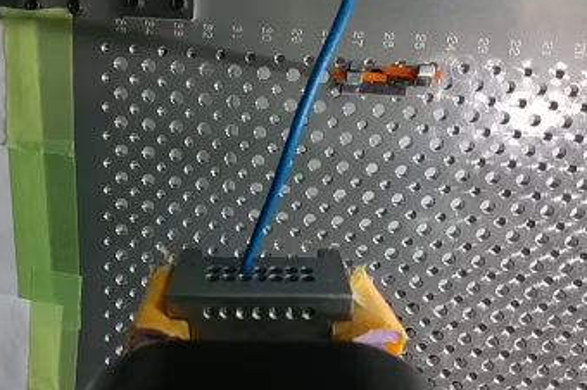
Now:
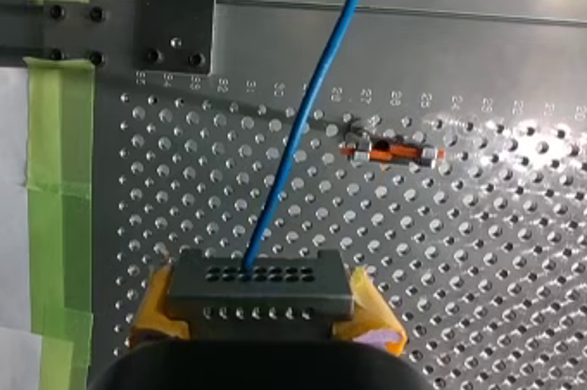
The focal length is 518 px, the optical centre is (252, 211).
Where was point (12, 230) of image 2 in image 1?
out of view
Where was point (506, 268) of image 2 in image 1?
[504, 216]
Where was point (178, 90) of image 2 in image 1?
[161, 38]
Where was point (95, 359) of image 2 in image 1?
[86, 322]
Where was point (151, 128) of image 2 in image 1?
[133, 80]
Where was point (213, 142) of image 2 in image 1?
[199, 93]
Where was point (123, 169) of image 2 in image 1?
[106, 125]
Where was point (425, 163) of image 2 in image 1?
[422, 83]
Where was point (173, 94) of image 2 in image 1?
[155, 42]
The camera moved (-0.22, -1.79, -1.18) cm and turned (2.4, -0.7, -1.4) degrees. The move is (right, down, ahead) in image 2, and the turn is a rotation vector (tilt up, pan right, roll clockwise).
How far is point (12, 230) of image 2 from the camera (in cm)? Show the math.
Match in image 1: out of view, so can't triangulate
Depth by eye ~ 40.9 cm
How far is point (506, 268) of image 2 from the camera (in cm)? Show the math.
Match in image 1: (504, 216)
Lens distortion: small
With the camera's turn undone = (504, 216) rotated by (-2.4, 0.7, 1.4) degrees = (512, 244)
Shift in y = 244 - 268 = -24 px
Pixels from centre = 244 - 211 = 33 px
Depth = (focal length * move down - pixels from centre * move ahead) / shift = (518 * (-1.79) - 33 * (-1.18)) / (-24) = (-927.22 - (-38.94)) / (-24) = -888.28 / (-24) = 37.0 cm
